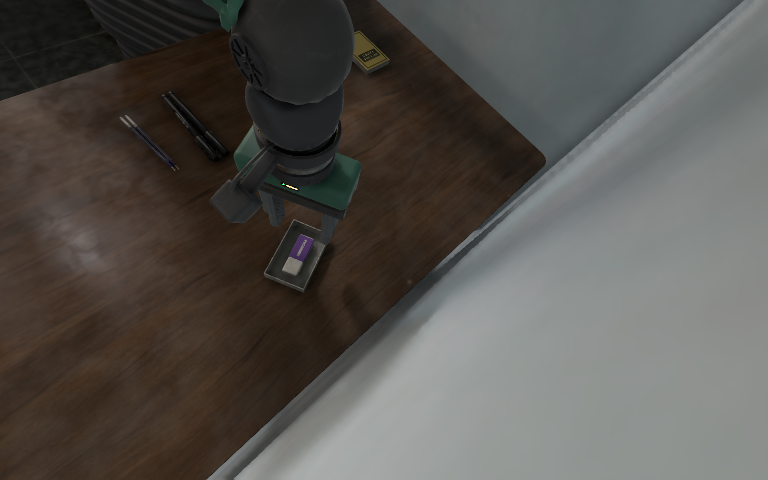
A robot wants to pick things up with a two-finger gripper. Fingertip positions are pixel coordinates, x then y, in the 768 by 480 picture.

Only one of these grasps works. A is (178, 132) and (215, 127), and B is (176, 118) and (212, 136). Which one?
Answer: A

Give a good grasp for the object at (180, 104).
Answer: [[180, 134], [207, 121]]

